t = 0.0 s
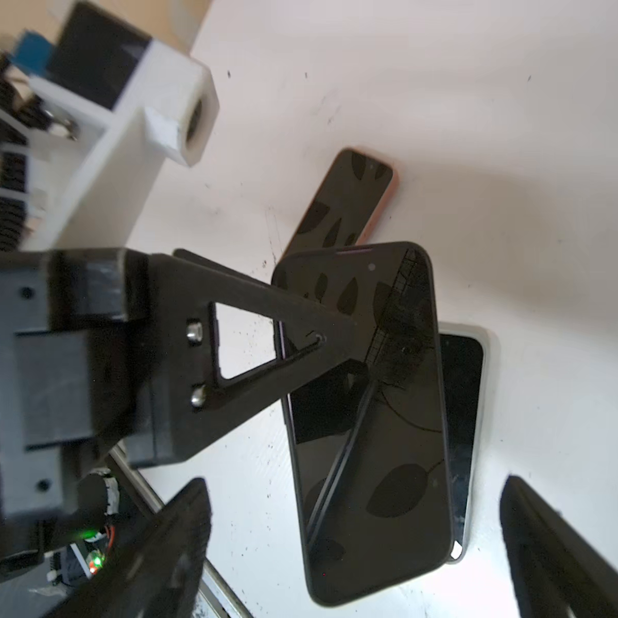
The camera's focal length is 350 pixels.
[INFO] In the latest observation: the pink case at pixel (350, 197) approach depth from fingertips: 27.8 cm
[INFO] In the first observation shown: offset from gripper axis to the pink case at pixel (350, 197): 0.0 cm to the left, 2.1 cm up
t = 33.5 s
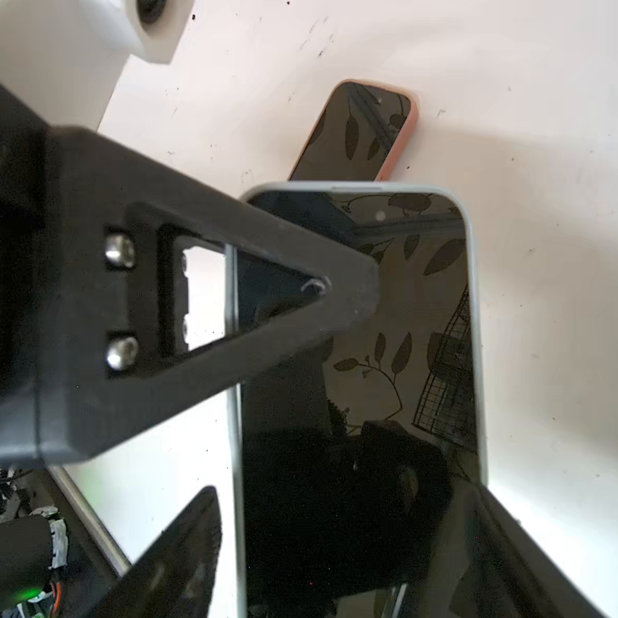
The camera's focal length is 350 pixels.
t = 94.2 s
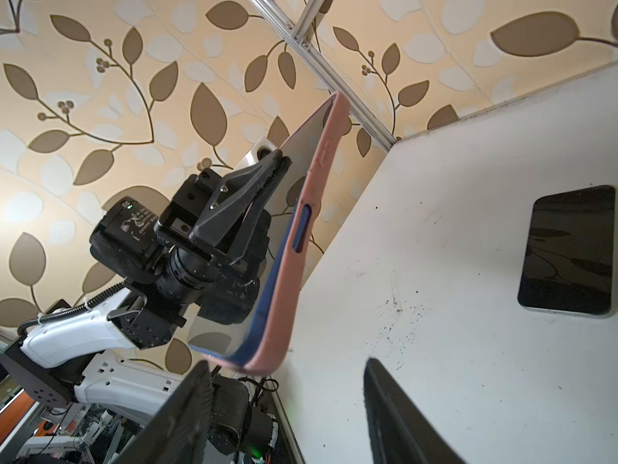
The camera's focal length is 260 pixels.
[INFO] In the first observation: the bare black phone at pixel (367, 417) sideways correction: 0.7 cm to the right
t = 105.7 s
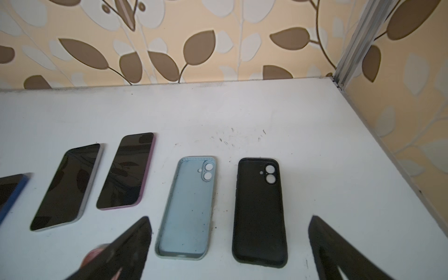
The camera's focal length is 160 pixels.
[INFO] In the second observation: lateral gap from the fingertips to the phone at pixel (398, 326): 1.9 cm to the right
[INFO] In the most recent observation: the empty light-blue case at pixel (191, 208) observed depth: 25.4 cm
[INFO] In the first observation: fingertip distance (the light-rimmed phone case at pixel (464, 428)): 17.7 cm
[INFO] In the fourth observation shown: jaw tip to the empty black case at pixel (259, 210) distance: 16.8 cm
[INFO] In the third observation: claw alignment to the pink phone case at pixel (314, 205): 1.3 cm to the right, 4.6 cm up
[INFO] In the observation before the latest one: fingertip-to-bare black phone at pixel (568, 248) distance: 36.3 cm
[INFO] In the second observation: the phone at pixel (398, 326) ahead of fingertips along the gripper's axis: 3.2 cm
